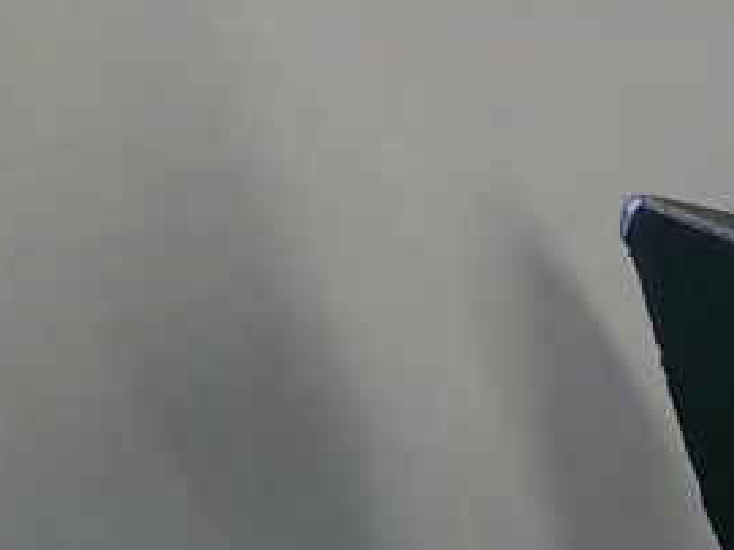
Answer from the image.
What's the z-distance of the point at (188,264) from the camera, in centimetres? 12.9
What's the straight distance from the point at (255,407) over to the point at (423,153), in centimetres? 4.1
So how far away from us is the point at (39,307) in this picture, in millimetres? 124
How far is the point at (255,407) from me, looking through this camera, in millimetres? 123
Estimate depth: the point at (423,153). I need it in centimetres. 14.1
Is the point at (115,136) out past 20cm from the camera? No.
